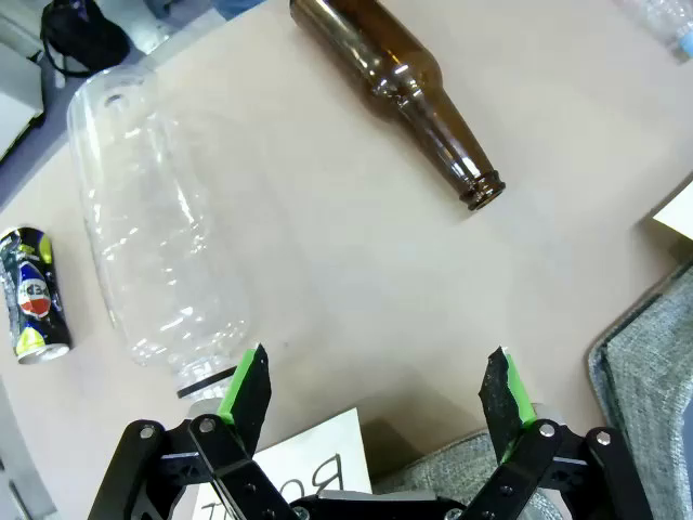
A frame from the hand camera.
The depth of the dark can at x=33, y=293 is 24.8 cm.
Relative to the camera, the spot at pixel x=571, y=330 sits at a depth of 22.1 cm.
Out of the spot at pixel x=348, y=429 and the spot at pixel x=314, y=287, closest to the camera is the spot at pixel x=348, y=429.
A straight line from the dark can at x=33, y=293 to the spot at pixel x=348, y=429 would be 26.9 cm long.
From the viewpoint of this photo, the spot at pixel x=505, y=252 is 23.2 cm away.
